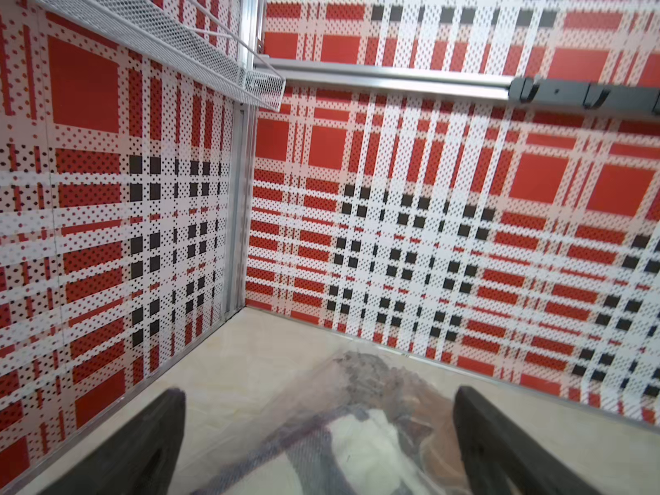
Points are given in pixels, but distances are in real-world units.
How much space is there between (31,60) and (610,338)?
0.857 meters

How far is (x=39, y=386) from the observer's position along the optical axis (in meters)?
0.280

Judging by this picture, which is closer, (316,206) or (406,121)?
(406,121)

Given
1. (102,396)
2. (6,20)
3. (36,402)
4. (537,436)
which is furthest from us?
(537,436)

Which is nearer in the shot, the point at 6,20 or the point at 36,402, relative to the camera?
the point at 6,20

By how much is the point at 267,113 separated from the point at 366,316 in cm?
43.7

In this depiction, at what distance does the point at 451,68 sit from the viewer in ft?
1.498

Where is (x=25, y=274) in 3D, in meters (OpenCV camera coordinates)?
(-0.289, 0.024, 0.246)

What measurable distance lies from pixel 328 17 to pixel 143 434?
583mm

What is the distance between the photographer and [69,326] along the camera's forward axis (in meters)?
0.298

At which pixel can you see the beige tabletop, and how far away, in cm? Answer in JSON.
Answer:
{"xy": [242, 364], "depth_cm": 43.8}

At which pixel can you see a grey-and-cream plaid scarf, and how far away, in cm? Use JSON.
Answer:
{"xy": [366, 433], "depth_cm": 27.0}

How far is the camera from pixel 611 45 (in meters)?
0.414

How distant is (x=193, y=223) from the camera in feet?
1.519

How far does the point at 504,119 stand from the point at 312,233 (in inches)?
14.89

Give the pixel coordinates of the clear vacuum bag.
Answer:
[289, 412]

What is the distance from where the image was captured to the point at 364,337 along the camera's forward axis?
608mm

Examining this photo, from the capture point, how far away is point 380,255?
22.14 inches

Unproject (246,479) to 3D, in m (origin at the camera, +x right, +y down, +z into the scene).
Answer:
(-0.066, 0.170, 0.215)

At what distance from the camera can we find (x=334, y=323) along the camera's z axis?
615 mm
